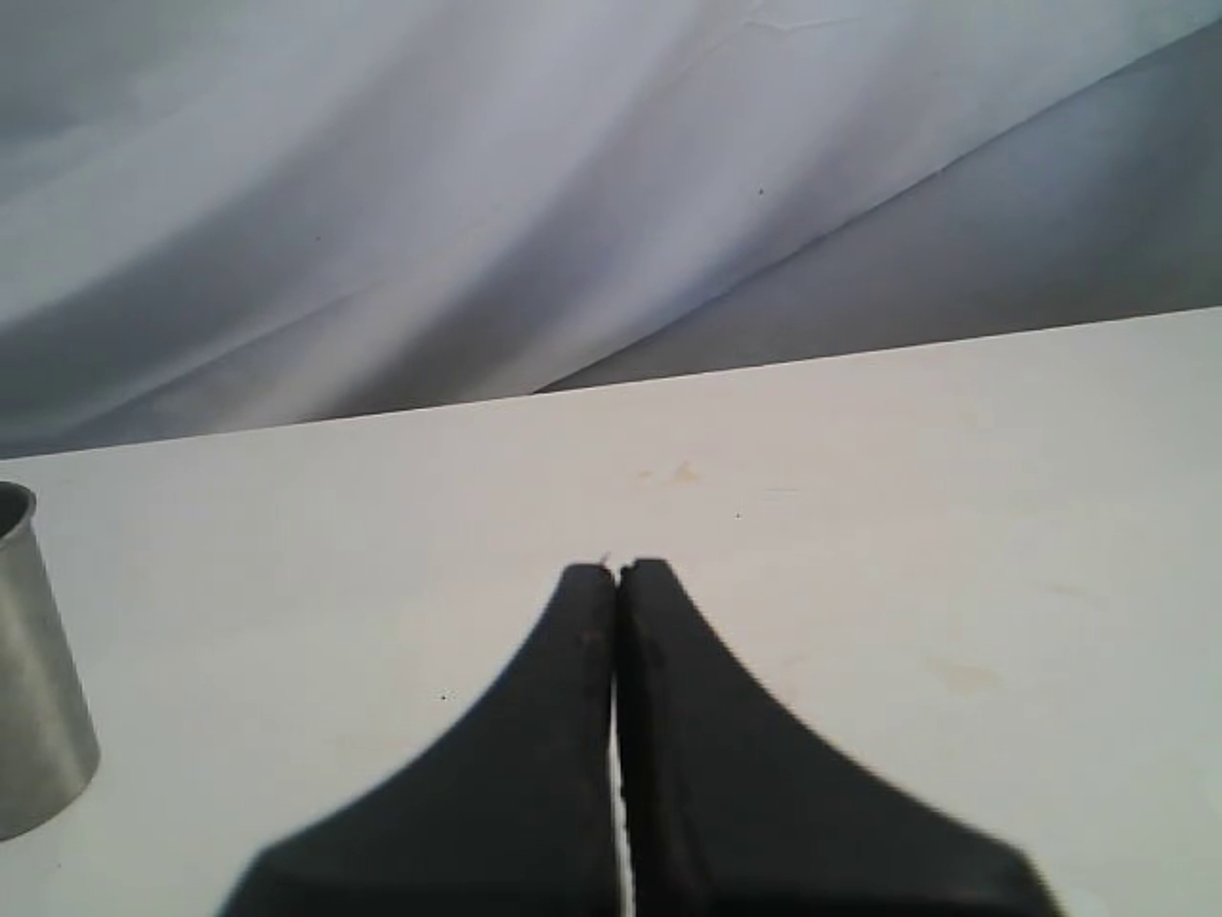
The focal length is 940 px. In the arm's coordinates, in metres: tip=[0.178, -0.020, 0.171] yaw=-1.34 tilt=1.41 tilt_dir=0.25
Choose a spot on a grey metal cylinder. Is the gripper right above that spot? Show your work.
Grey metal cylinder: at (29, 669)
Spot straight below the gripper: below the picture
Offset right in the picture ≈ -0.226 m
Offset up in the picture ≈ 0.163 m
Picture right, in the arm's axes = (cos(yaw), sin(yaw)) = (cos(-1.34), sin(-1.34)) = (0.229, -0.973)
Picture up, in the arm's axes = (-sin(yaw), cos(yaw)) = (0.973, 0.229)
Move = offset right · picture right + offset up · picture up = -0.226 · (0.229, -0.973) + 0.163 · (0.973, 0.229) = (0.107, 0.257) m
New position = tip + move = (0.178, -0.020) + (0.107, 0.257) = (0.285, 0.237) m
Length of the move = √(0.107² + 0.257²) = 0.278 m
Lined up (within 0.02 m)? 0.278 ≥ 0.02, so no
